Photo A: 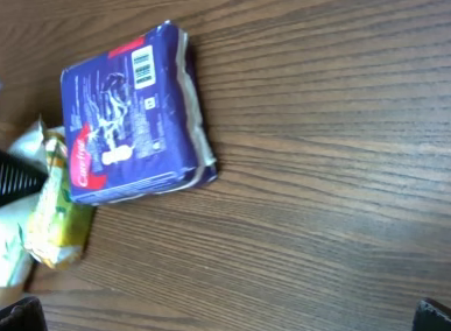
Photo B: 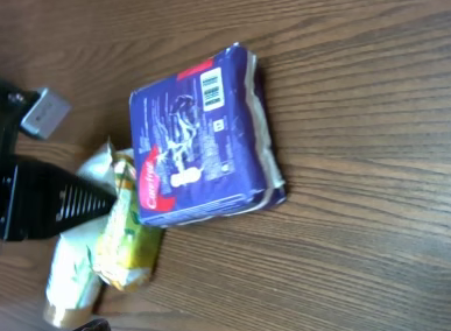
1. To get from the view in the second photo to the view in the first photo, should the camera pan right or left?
Right.
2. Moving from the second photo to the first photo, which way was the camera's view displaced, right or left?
Right.
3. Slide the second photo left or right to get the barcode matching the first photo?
Left.
